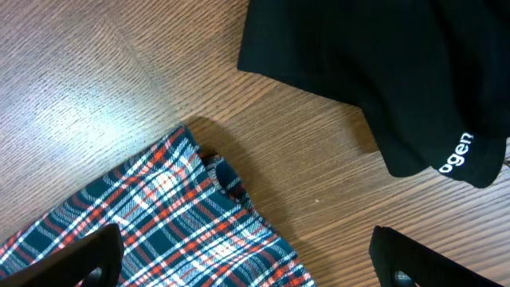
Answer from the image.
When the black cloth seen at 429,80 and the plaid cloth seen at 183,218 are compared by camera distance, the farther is the plaid cloth.
